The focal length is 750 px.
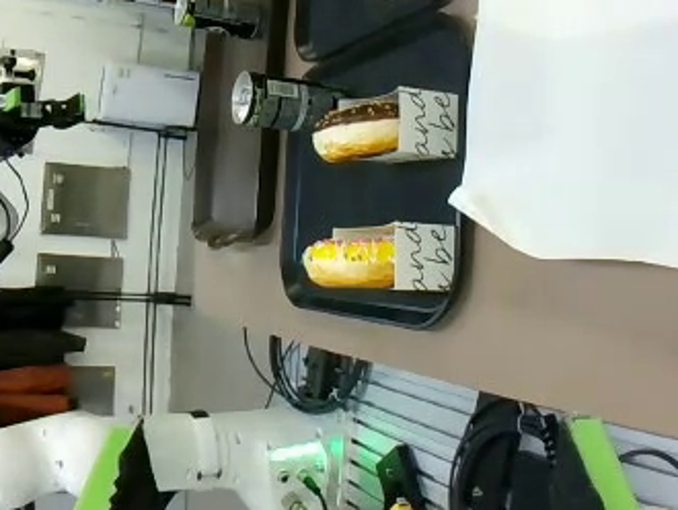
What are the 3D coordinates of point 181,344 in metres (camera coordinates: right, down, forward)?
(-0.814, 0.466, 3.816)

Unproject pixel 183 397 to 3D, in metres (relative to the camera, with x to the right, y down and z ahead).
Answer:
(-0.804, 0.745, 3.797)

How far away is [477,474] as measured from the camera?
2.351 ft

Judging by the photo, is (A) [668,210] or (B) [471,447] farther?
(B) [471,447]

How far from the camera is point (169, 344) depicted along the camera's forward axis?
12.470ft

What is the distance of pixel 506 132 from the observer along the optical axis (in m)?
0.460

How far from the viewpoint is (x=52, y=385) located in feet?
11.454

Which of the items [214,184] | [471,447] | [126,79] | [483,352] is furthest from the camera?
[126,79]

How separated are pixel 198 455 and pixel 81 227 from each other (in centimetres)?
298.4

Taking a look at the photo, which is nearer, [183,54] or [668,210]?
[668,210]

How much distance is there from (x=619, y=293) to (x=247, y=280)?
1.897ft

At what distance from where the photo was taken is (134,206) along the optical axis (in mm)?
3740

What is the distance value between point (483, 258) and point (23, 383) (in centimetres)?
342.5

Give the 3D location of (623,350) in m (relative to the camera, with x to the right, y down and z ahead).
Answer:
(0.166, 0.056, 0.415)

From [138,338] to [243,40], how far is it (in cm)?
306.5

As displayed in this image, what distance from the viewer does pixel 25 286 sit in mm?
3512

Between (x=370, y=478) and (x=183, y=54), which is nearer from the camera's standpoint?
(x=370, y=478)

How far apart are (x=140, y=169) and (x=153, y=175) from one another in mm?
72

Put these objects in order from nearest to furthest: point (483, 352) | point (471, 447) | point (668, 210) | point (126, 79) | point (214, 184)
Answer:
point (668, 210) < point (483, 352) < point (471, 447) < point (214, 184) < point (126, 79)

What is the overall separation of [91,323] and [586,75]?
139.87 inches

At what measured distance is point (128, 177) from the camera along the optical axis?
372.3 centimetres

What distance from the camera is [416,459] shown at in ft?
2.738

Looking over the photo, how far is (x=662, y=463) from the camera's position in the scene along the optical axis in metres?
0.518
